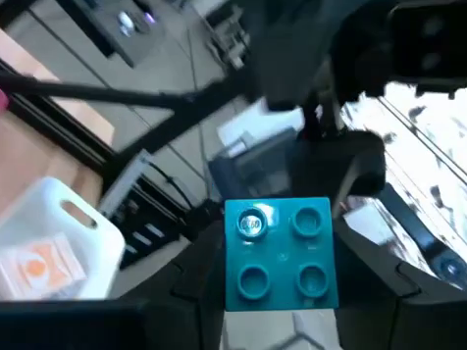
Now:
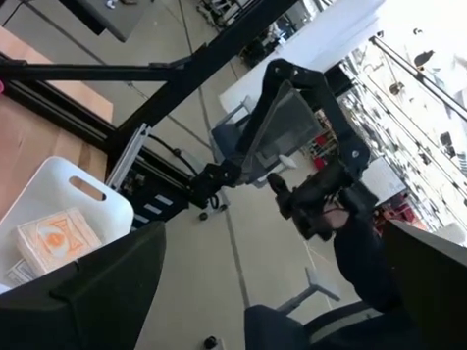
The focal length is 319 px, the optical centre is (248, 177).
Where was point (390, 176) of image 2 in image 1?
[379, 223]
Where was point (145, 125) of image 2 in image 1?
[145, 151]
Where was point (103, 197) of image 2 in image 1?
[93, 224]
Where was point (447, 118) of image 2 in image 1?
[437, 169]
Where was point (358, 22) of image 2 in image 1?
hidden
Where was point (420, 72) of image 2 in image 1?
[414, 124]
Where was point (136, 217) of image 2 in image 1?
[127, 247]
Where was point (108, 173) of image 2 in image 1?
[101, 197]
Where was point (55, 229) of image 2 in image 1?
[37, 257]
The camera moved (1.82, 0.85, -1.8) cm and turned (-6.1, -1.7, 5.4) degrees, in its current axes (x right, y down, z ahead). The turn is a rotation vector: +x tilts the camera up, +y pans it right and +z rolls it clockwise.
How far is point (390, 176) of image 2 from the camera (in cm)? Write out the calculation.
Same point in image 1: (379, 223)
Lens distortion: small
With the camera's turn undone = (379, 223) rotated by (6.1, 1.7, -5.4) degrees = (391, 176)
Disparity in x = 391 - 390 = 1 px, too small to triangulate
Depth ≈ 468.3 cm
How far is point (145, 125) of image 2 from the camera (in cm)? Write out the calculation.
Same point in image 1: (145, 151)
Lens distortion: small
With the camera's turn undone = (145, 151) rotated by (6.1, 1.7, -5.4) degrees = (151, 126)
Disparity in x = 151 - 145 = 6 px, too small to triangulate
Depth ≈ 61.0 cm
